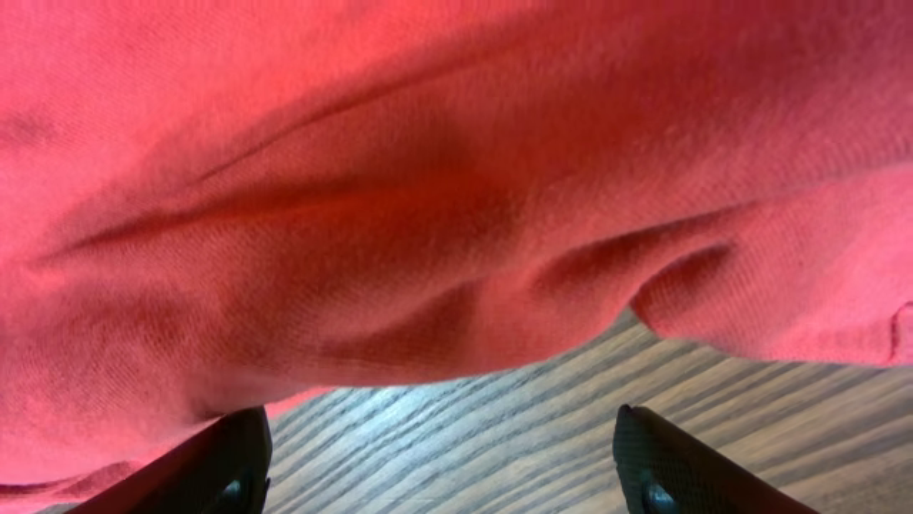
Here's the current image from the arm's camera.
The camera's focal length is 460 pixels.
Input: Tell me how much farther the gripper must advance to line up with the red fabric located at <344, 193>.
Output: about 2.0 cm
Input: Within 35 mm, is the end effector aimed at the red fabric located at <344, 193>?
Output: no
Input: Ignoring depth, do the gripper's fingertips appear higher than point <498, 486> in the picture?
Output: yes
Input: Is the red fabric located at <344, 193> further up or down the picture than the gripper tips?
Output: up
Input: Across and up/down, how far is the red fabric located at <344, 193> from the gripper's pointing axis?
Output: left: 2.2 cm, then up: 4.3 cm
